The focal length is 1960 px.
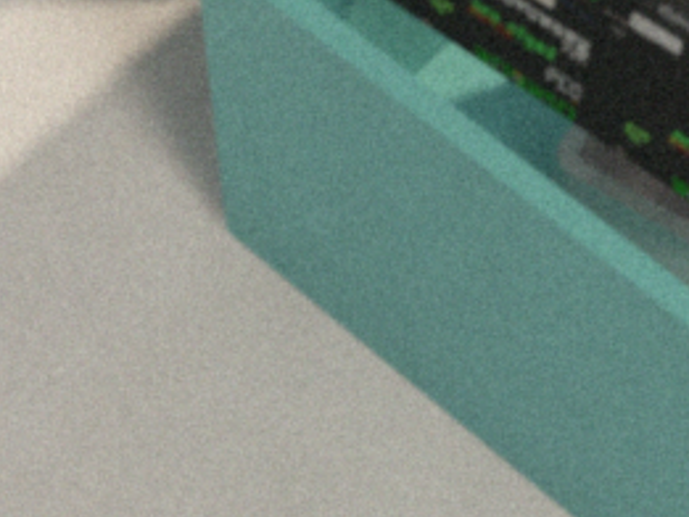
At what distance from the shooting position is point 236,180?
0.615m

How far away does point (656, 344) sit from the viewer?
0.480 metres

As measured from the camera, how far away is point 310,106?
52.9cm

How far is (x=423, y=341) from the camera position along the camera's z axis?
0.599 meters

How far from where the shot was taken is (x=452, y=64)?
2.243 feet
